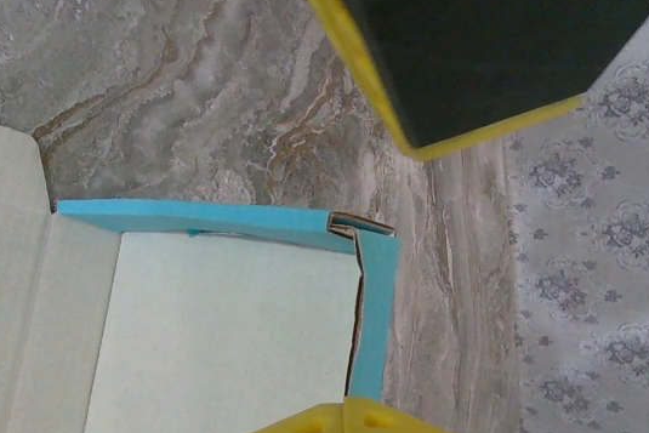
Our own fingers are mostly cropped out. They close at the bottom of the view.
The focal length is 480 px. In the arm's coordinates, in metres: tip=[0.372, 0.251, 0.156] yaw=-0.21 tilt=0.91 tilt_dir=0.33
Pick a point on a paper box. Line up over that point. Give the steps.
Paper box: at (129, 334)
Spot straight below the gripper: (87, 334)
Offset right in the image ≈ 0.008 m
Offset up in the image ≈ 0.001 m
Image right, in the arm's axes = (cos(yaw), sin(yaw)) = (cos(-0.21), sin(-0.21)) = (0.978, -0.208)
Image up, in the arm's axes = (-sin(yaw), cos(yaw)) = (0.208, 0.978)
Move = offset right × image right + offset up × image up = 0.008 × (0.978, -0.208) + 0.001 × (0.208, 0.978) = (0.008, -0.001) m
New position = tip + move = (0.372, 0.251) + (0.008, -0.001) = (0.380, 0.250) m
Distance to move = √(0.008² + (-0.001)²) = 0.008 m
Lined up already (within 0.02 m)? 0.008 < 0.02, so yes
